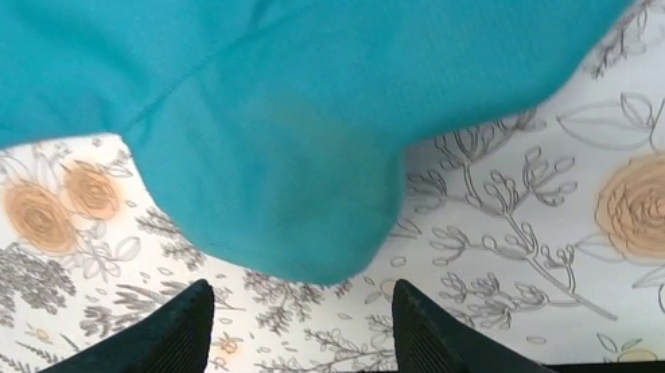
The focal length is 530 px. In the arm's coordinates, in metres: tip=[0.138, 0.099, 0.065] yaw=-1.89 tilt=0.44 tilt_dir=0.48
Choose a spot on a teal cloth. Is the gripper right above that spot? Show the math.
Teal cloth: pixel (268, 42)
Going straight down, the gripper lands at: (334, 231)
Offset right in the picture ≈ -0.023 m
Offset up in the picture ≈ 0.058 m
Picture right, in the arm's axes = (cos(yaw), sin(yaw)) = (cos(-1.89), sin(-1.89)) = (-0.314, -0.949)
Picture up, in the arm's axes = (-sin(yaw), cos(yaw)) = (0.949, -0.314)
Move = offset right · picture right + offset up · picture up = -0.023 · (-0.314, -0.949) + 0.058 · (0.949, -0.314) = (0.062, 0.004) m
Goal = tip + move = (0.138, 0.099) + (0.062, 0.004) = (0.200, 0.103) m
Distance to move = √(0.062² + 0.004²) = 0.062 m
Lined up (within 0.02 m)? 0.062 ≥ 0.02, so no
